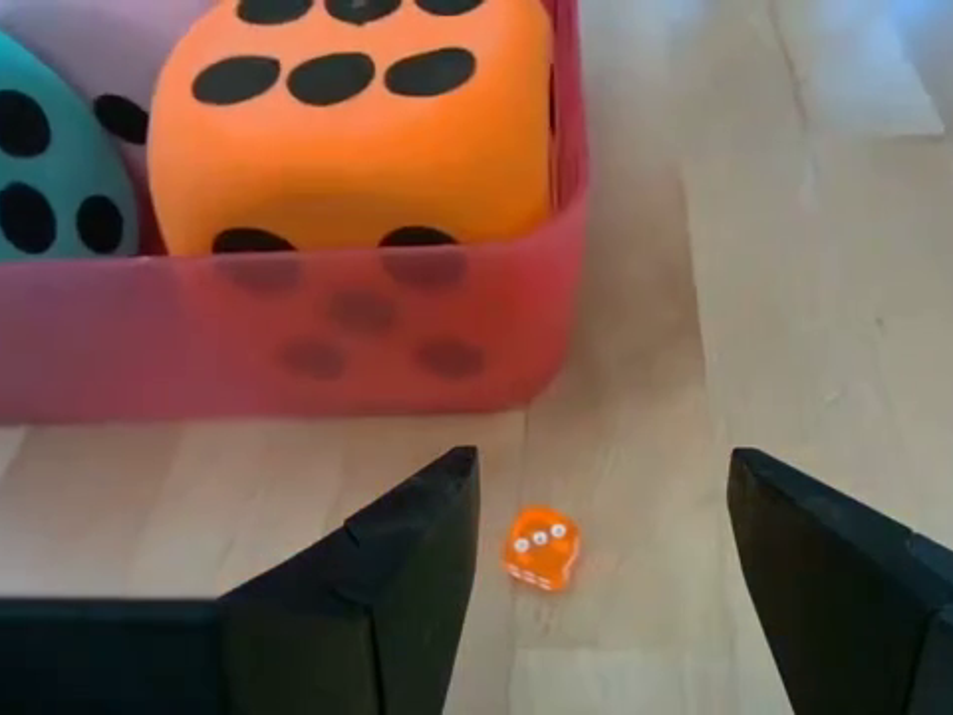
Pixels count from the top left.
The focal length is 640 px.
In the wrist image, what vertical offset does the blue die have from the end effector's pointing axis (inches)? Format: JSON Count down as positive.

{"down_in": -1.7}

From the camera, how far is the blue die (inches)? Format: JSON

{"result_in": 6.3}

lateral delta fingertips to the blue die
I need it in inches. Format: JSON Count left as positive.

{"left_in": 5.6}

